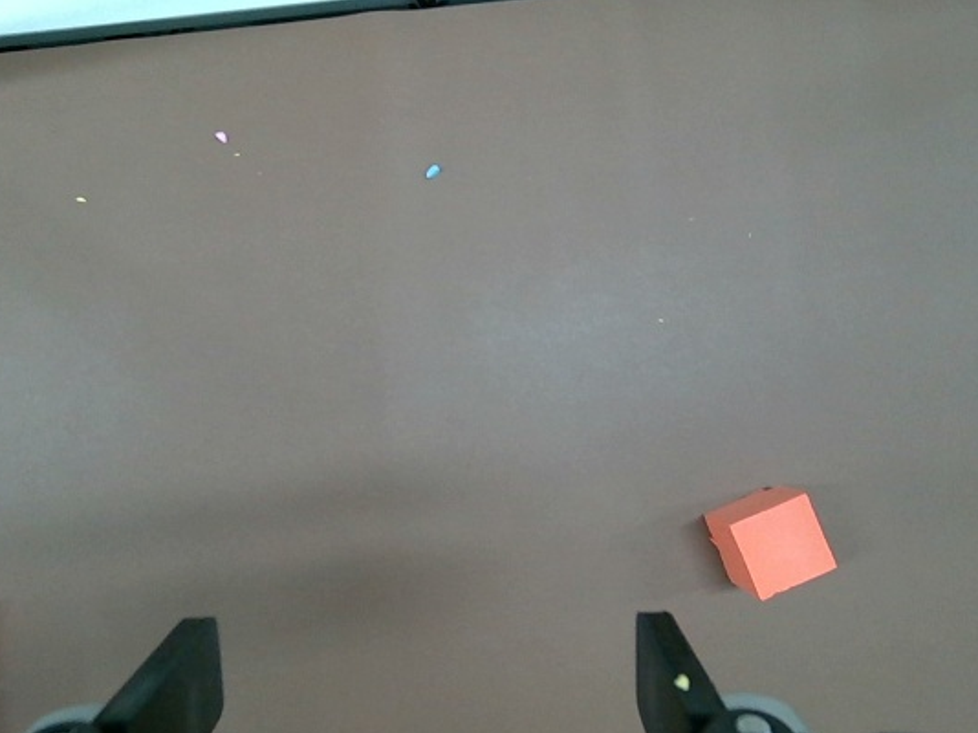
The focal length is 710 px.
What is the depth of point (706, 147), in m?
0.58
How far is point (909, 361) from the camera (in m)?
0.57
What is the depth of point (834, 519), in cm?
56.8
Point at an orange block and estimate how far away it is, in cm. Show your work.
Location: (768, 536)
Edges: (750, 495), (790, 588)
Size in the image = √((790 − 750)² + (588 − 495)²) = 101 px
Physical size ≈ 7.2 cm
Distance = focal length × physical size ÷ size in the image = 710 × 7.2 ÷ 101 = 50.6 cm
